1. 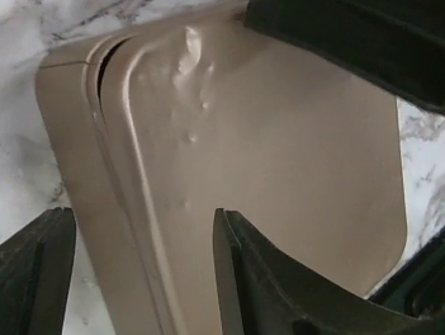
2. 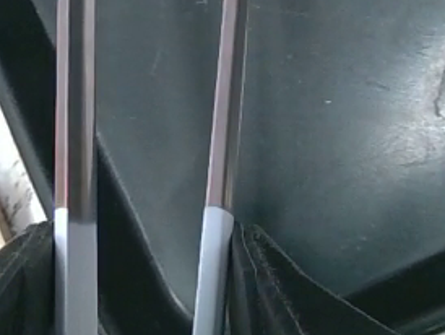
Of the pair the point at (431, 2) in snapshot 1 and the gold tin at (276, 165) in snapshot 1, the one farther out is the gold tin at (276, 165) in snapshot 1.
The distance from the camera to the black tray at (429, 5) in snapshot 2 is 17.9cm.
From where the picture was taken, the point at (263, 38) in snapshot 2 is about 19.2cm away.
